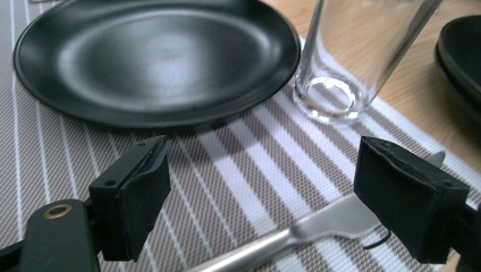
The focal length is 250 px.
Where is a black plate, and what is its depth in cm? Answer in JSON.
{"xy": [133, 64], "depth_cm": 20.3}
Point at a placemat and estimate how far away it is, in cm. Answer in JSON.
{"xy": [262, 168], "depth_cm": 15.3}
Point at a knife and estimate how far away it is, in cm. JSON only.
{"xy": [346, 220], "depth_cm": 13.5}
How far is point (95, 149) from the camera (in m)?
0.153
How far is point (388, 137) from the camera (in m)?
0.177
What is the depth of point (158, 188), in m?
0.082
